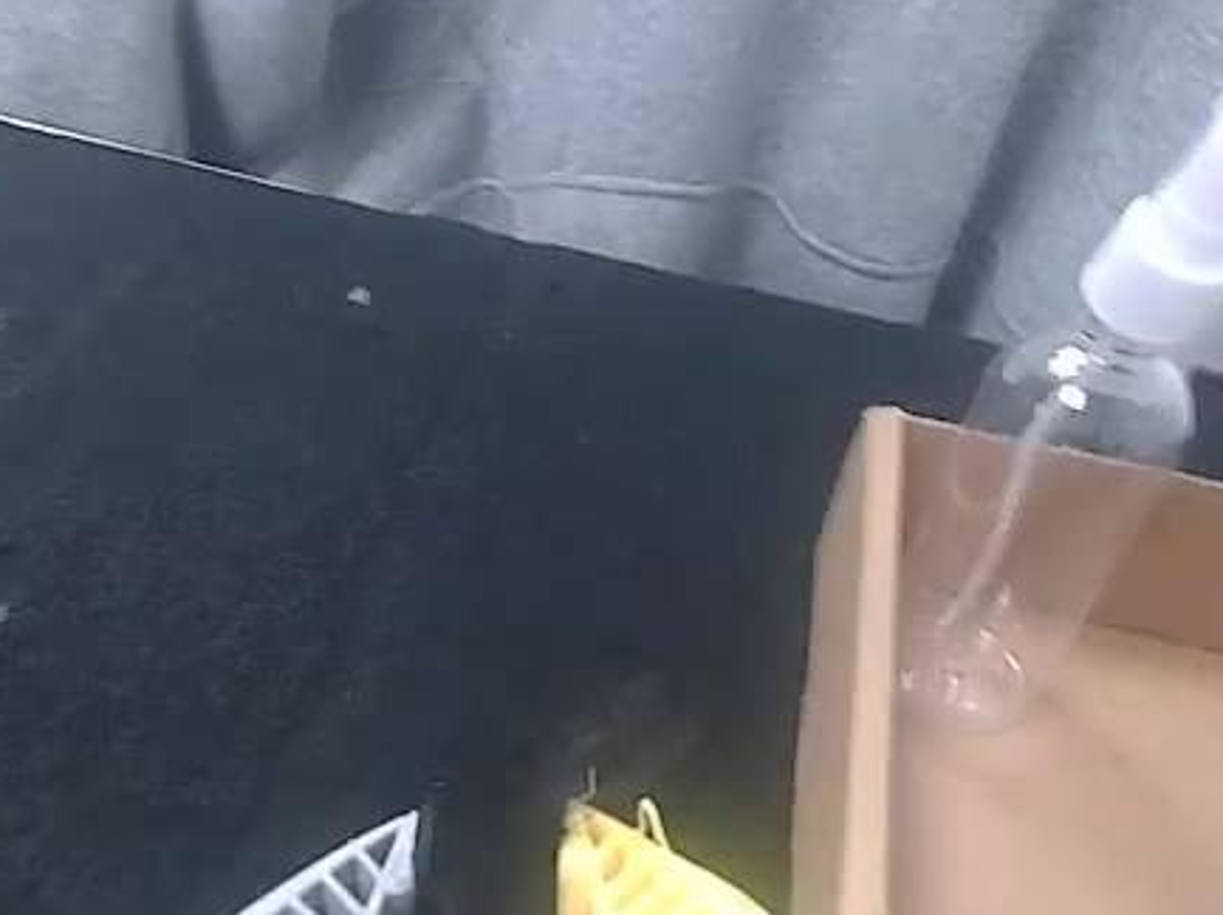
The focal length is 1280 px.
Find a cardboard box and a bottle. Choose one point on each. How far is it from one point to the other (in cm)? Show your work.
Cardboard box: pixel (1182, 907), depth ≈ 27.7 cm
Bottle: pixel (1026, 526), depth ≈ 27.4 cm
Gap in the image plane ≈ 8.9 cm
Depth gap = 27.7 - 27.4 = 0.3 cm
Straight-line distance = √(gap in the image plane² + depth gap²) = √(8.9² + 0.3²) = 8.9 cm
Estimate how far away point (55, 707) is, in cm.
27.5
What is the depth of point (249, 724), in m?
0.278
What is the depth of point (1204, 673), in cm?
32.9
